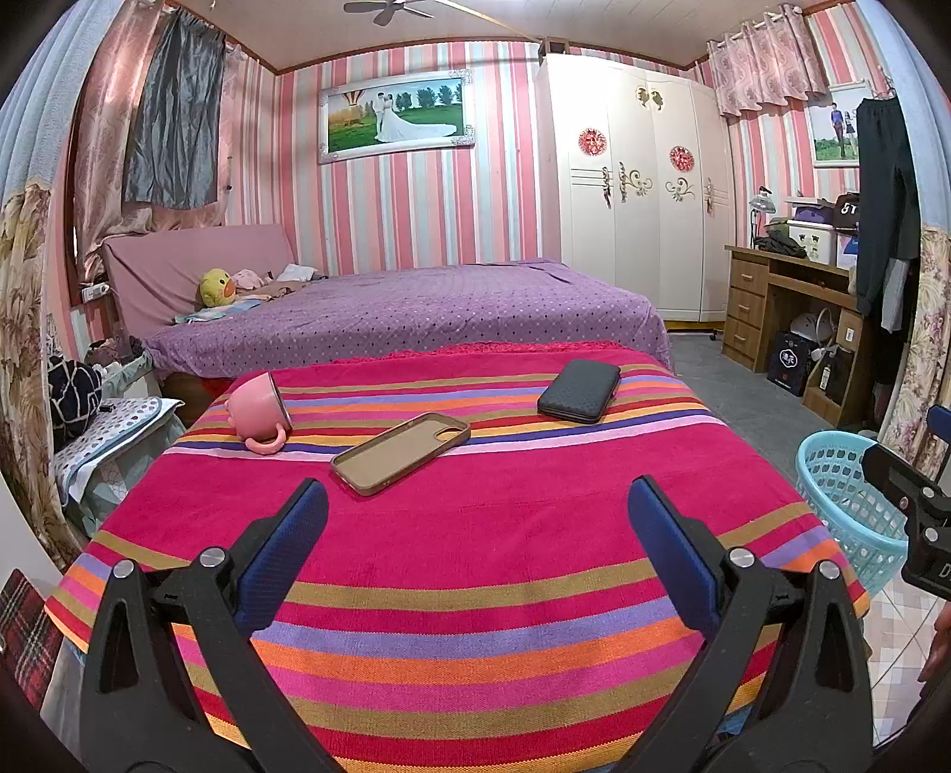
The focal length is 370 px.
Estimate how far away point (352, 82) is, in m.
2.283
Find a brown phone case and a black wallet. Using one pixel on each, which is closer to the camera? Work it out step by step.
Brown phone case: at (400, 453), depth ≈ 37.4 cm
Black wallet: at (579, 389), depth ≈ 45.7 cm
Comparison: 37.4 < 45.7
Answer: brown phone case
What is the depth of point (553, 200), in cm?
243.6
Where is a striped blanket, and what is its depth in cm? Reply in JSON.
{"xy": [463, 535], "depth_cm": 26.5}
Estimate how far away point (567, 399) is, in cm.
43.8
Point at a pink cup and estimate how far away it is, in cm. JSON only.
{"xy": [257, 409], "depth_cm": 37.4}
